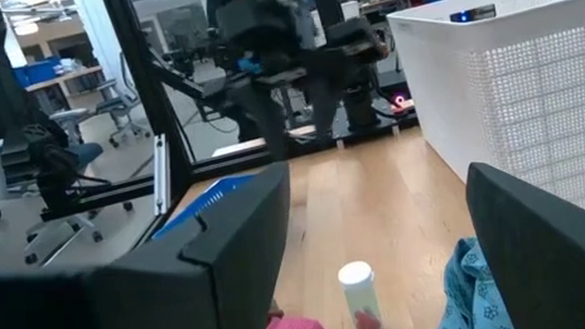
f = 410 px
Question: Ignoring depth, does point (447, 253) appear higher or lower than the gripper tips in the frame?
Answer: lower

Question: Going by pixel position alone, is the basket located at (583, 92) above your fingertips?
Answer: yes

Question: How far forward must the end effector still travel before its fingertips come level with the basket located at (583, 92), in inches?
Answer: 9.5 in

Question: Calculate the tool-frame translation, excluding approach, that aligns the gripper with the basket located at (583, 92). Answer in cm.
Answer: right by 19.6 cm; down by 5.3 cm

